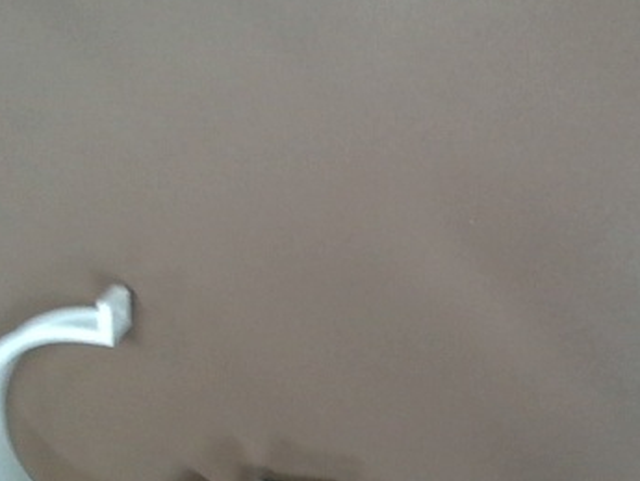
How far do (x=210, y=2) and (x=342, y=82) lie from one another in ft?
0.25

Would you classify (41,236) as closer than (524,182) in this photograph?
No

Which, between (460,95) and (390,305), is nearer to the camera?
(460,95)

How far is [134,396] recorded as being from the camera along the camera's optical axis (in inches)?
17.92

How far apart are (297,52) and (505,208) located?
0.441 feet

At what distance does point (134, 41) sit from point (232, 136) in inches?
2.70

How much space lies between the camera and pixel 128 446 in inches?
18.36

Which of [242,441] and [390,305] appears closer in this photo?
[390,305]

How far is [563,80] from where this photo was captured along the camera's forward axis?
355 mm

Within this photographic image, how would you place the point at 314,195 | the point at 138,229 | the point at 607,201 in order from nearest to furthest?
the point at 607,201, the point at 314,195, the point at 138,229

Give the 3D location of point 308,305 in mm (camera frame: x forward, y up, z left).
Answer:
(415, -38, 5)

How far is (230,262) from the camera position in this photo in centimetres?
41.8

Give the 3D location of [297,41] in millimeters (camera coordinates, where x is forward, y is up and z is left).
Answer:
(379, 100, 10)

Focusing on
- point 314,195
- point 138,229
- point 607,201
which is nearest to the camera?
point 607,201

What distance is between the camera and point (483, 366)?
1.317ft

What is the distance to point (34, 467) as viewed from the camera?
486mm

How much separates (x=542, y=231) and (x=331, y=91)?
13.3 cm

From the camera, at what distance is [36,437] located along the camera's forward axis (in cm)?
47.9

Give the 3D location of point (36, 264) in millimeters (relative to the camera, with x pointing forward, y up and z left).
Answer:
(445, -15, 164)

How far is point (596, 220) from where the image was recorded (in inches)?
14.48

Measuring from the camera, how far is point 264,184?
402 millimetres

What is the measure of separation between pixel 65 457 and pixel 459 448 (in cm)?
25.4

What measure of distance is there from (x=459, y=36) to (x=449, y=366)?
0.591 feet
